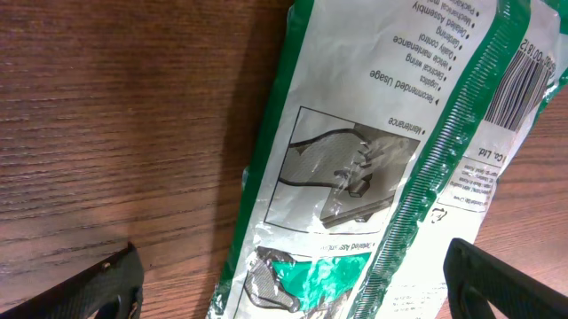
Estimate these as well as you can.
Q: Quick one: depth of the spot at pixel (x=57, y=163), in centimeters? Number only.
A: 8.2
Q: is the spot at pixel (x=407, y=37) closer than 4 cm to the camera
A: no
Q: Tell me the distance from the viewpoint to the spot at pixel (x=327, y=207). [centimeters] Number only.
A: 9.7
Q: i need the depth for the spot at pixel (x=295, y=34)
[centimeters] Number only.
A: 8.0
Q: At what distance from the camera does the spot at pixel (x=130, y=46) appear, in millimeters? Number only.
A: 79
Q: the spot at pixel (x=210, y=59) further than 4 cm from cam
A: yes
